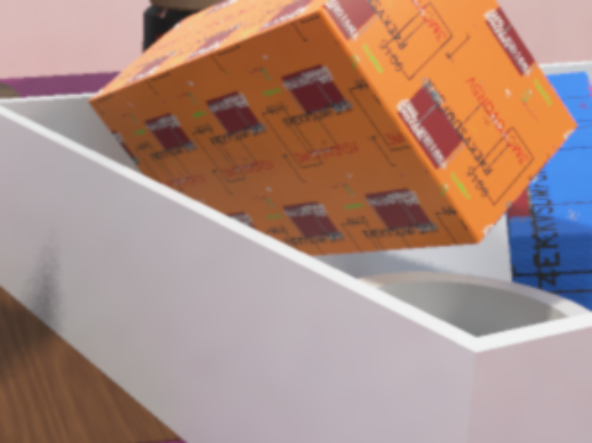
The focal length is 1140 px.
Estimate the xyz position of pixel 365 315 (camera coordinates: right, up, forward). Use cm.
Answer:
(1.6, -2.2, 28.0)

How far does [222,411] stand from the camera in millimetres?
340

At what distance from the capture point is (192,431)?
35.6cm

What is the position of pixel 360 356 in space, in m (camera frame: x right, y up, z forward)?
(0.015, -0.033, 0.283)

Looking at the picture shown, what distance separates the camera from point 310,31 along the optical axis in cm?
35.7

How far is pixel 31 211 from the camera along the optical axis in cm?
44.3

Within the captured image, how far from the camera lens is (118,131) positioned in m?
0.49

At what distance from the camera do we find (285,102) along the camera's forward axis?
1.288ft

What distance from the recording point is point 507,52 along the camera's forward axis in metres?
0.39

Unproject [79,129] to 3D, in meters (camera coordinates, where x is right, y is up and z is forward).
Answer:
(-0.097, 0.041, 0.508)

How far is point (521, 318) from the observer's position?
43.8 centimetres

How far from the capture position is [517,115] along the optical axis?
39.1cm
